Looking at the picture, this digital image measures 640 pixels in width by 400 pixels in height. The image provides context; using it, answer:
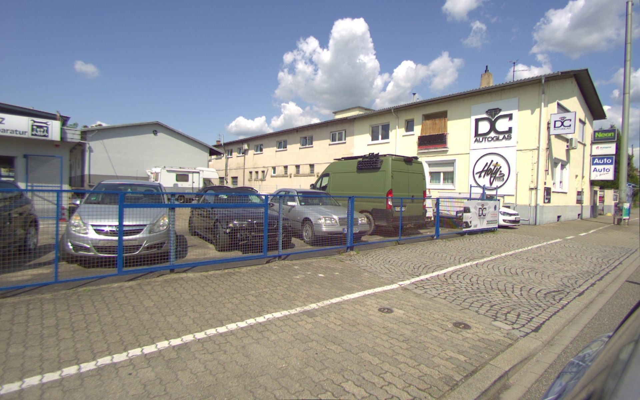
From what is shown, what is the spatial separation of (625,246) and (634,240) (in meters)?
2.95

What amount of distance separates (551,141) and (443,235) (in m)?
10.3

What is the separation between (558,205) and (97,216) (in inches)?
822

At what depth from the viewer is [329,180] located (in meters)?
12.2

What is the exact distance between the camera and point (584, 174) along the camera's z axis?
71.1 ft

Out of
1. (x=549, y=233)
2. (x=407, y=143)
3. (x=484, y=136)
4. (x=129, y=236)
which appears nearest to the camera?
(x=129, y=236)

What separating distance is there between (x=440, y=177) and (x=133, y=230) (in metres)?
19.7

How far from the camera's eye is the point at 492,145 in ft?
60.9

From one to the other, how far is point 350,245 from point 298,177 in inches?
978

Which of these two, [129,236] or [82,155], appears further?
[82,155]

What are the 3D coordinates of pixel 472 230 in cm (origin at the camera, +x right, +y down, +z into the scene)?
(609, 130, 1286)

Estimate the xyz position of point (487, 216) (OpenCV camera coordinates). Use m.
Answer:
(6.49, 0.75, 12.47)

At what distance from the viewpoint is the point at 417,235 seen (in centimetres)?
1079

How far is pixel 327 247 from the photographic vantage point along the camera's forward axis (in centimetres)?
811

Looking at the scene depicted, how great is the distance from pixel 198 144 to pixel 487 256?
31.7 meters

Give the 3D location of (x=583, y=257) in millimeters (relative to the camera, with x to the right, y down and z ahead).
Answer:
(6495, 1443, 8031)

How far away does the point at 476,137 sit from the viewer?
19.2m

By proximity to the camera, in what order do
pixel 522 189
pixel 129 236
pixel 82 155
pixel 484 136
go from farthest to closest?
pixel 82 155
pixel 484 136
pixel 522 189
pixel 129 236

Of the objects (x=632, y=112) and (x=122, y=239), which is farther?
(x=632, y=112)

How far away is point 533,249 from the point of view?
895 centimetres

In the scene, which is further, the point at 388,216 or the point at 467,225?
the point at 467,225

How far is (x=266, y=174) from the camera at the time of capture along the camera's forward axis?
36.6 metres

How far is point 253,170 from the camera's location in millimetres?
38742
